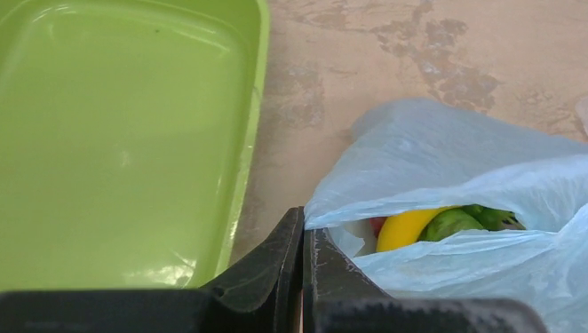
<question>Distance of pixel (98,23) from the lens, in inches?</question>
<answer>16.7 inches</answer>
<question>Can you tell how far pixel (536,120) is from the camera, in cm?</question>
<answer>44.8 centimetres</answer>
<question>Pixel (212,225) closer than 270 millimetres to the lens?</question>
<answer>No</answer>
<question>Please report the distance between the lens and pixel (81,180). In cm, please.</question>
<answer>38.4 centimetres</answer>
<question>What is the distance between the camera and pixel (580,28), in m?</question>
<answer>0.492 metres</answer>
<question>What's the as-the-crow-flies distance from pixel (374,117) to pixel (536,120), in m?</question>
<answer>0.218 metres</answer>
